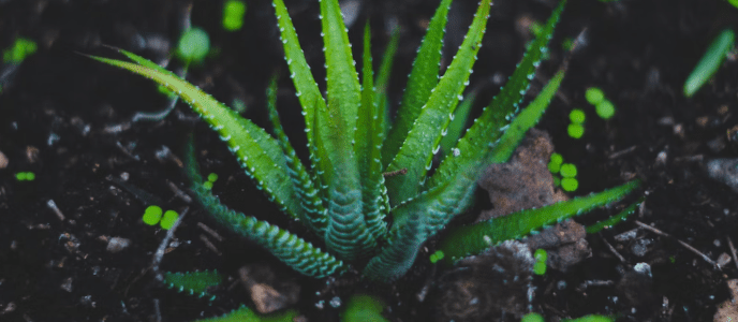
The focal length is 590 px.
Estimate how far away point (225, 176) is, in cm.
14.7
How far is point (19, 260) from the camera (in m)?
0.134
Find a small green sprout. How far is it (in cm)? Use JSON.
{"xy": [710, 61], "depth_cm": 14.7}
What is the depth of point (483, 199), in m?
0.147
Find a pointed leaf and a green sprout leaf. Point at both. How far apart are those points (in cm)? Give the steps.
Pointed leaf: at (231, 132), depth ~ 11.1 cm
Green sprout leaf: at (522, 223), depth ~ 11.1 cm
Offset across the image ~ 5.8 cm
Depth offset = 11.1 - 11.1 = 0.0 cm
Straight-line distance = sqrt(offset across the image**2 + depth offset**2) = sqrt(5.8**2 + 0.0**2) = 5.8 cm
